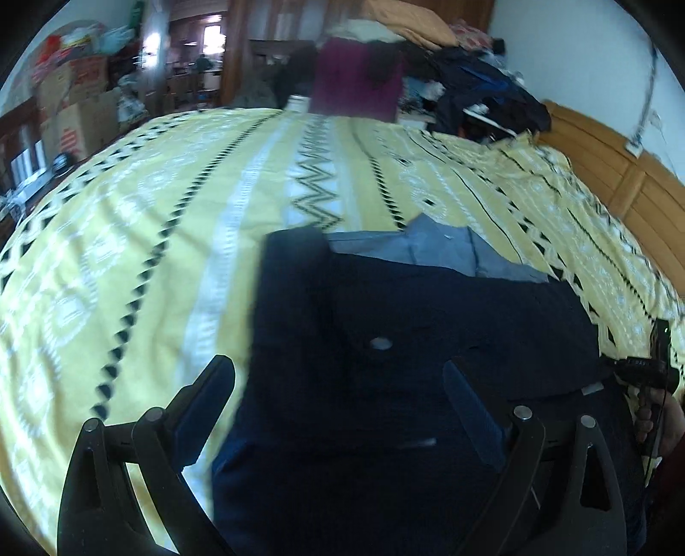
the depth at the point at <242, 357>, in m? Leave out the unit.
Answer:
0.188
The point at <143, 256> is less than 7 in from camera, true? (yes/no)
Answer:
No.
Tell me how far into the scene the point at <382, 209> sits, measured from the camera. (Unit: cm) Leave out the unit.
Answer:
39.3
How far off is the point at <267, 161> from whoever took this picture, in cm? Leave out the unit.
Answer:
45.0
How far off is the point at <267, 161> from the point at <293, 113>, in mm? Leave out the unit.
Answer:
559
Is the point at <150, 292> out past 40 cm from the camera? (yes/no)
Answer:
No.
